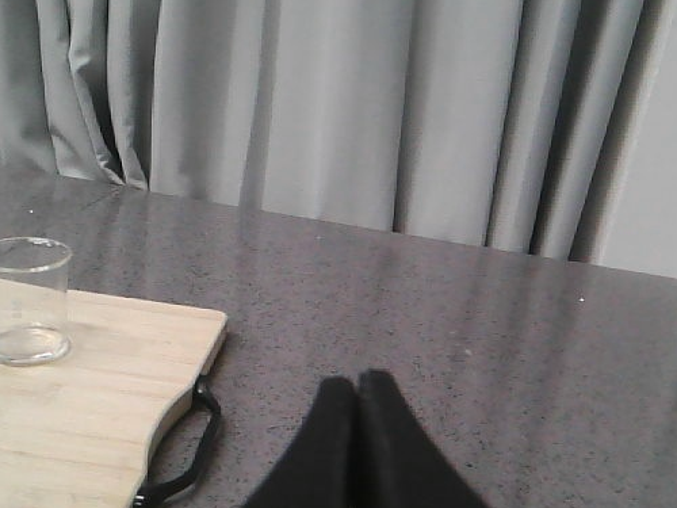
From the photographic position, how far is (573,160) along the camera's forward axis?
73.9 cm

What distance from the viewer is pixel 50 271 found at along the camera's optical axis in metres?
0.377

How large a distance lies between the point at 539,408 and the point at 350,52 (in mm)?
436

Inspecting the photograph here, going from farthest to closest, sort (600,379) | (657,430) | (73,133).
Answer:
(73,133) > (600,379) > (657,430)

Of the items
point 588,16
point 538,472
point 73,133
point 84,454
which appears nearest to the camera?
point 84,454

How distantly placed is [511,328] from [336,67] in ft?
1.138

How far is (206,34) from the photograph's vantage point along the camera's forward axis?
747 millimetres

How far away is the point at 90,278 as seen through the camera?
1.818ft

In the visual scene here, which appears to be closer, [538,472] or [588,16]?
[538,472]

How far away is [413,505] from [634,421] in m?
0.435

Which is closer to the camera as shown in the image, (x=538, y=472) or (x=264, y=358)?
(x=538, y=472)

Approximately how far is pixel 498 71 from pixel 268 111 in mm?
271

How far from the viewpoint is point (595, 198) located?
763 millimetres

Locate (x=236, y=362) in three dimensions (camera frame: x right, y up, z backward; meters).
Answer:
(-0.070, -0.074, -0.459)

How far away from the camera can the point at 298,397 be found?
42.7cm

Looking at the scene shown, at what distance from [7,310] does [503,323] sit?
1.266 feet

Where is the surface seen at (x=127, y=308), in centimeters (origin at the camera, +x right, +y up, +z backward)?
(-14.7, -3.8, -47.2)

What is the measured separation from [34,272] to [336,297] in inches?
10.68

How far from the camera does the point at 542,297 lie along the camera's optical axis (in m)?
0.651

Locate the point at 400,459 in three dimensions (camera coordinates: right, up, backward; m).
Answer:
(0.008, -0.026, -0.084)

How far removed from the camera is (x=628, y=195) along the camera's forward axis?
28.97 inches

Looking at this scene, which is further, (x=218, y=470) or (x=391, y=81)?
(x=391, y=81)

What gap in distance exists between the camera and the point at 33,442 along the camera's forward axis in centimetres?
33.0
